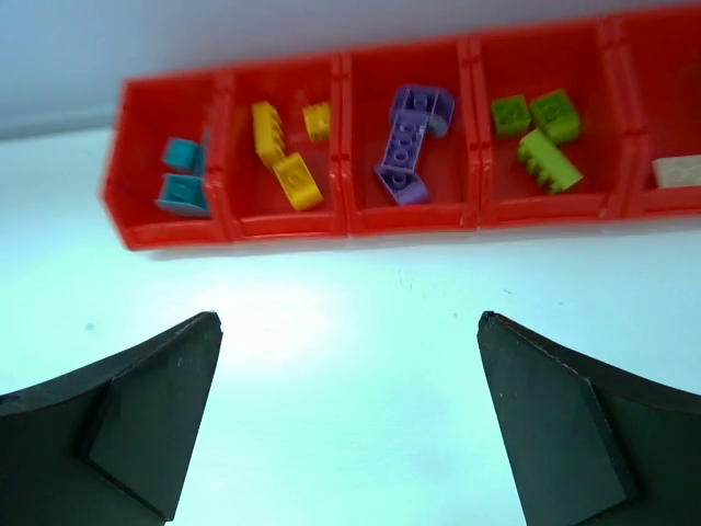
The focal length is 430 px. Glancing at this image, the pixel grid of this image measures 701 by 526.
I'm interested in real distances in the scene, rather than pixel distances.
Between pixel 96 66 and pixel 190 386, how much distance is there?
1.716 feet

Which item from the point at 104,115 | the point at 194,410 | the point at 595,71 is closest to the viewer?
the point at 194,410

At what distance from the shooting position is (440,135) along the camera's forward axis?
44.2cm

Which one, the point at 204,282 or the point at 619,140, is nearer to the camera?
the point at 619,140

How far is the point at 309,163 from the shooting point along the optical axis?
1.555 ft

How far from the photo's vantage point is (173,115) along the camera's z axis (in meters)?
0.500

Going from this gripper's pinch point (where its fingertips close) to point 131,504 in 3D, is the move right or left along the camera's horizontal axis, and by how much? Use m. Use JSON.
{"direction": "left", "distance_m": 0.046}

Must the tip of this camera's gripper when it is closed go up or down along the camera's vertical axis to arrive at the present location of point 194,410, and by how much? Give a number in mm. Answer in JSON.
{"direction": "down", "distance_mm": 24}

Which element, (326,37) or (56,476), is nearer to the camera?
(56,476)

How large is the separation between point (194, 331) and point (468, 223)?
31.5cm

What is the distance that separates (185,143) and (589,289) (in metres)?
0.446

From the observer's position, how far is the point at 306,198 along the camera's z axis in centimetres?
44.2

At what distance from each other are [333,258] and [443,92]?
19.9 centimetres

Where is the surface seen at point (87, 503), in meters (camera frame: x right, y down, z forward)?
(-0.047, 0.044, 0.077)

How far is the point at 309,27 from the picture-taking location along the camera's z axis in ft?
1.483

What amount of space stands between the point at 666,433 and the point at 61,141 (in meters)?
0.674

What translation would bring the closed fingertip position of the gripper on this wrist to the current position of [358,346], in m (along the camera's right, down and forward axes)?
(0.011, 0.060, 0.260)

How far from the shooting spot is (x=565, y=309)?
0.385 meters

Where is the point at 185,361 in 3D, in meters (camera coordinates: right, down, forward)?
(-0.045, 0.028, 0.121)

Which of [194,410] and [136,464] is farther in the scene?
[194,410]

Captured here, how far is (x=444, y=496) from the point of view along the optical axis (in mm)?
358

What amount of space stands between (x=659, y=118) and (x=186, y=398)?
1.616 ft

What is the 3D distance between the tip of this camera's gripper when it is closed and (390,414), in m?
0.266

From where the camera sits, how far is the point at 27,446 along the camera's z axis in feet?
0.206

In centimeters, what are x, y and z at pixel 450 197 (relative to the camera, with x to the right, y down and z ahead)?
(10.3, -6.3, 42.8)

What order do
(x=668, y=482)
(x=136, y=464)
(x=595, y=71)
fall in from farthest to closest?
(x=595, y=71) → (x=136, y=464) → (x=668, y=482)

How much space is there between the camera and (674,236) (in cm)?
38.6
